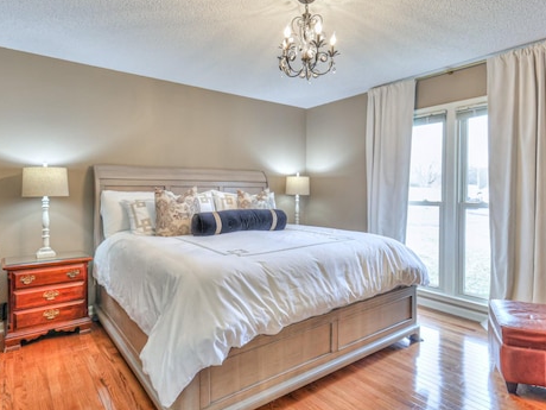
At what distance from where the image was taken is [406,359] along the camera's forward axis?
2603mm

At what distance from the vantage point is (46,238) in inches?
120

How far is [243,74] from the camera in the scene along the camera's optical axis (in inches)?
147

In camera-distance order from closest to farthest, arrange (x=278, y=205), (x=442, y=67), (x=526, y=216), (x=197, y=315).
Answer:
1. (x=197, y=315)
2. (x=526, y=216)
3. (x=442, y=67)
4. (x=278, y=205)

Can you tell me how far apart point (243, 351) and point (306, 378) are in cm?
54

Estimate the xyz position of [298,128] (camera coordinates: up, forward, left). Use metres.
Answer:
(1.15, 5.19, -0.39)

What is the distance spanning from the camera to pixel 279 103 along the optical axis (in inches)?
195

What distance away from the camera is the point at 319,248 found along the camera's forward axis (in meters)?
2.36

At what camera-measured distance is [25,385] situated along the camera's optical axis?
226 centimetres

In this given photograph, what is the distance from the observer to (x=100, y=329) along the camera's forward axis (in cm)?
318

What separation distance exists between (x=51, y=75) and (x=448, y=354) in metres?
4.26

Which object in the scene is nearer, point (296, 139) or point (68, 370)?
point (68, 370)

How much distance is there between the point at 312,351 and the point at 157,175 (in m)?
2.53

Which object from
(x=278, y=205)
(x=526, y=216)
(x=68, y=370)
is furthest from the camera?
(x=278, y=205)

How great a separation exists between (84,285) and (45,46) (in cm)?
212

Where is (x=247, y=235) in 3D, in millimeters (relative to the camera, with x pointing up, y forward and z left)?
(-260, 2884, 213)

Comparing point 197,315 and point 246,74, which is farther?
point 246,74

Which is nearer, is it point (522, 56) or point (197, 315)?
point (197, 315)

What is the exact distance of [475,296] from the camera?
11.4ft

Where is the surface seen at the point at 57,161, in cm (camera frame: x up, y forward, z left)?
(42, 332, 206)

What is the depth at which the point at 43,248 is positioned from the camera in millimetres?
3029

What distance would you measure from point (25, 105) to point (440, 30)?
12.0ft

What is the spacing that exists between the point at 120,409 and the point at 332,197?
3.59 metres
